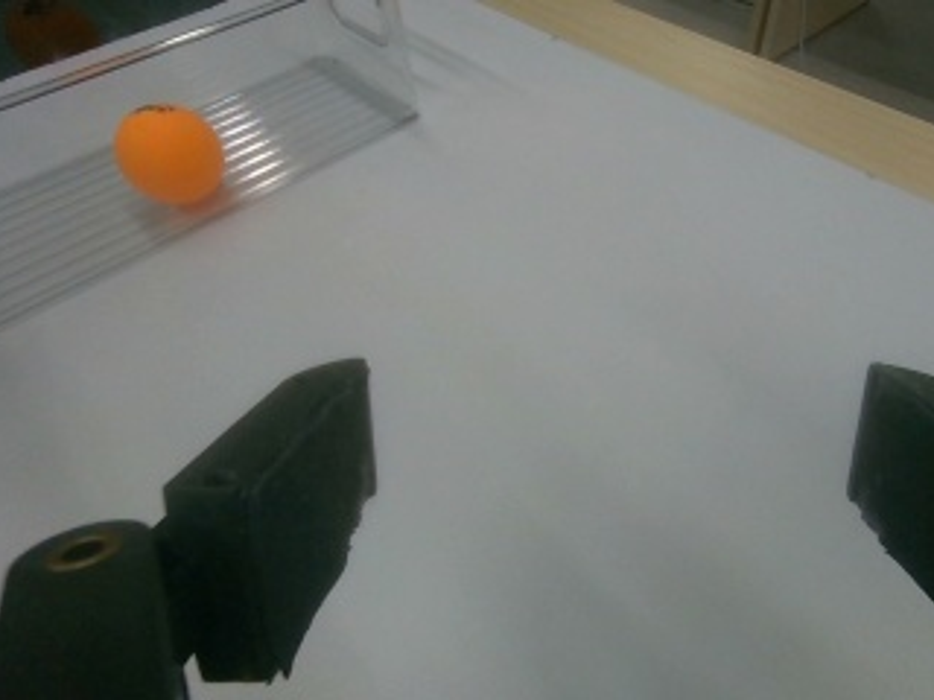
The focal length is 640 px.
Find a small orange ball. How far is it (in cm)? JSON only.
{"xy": [170, 153], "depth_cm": 25.5}
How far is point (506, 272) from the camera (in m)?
0.252
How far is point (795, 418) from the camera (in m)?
0.207
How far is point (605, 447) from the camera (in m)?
0.202
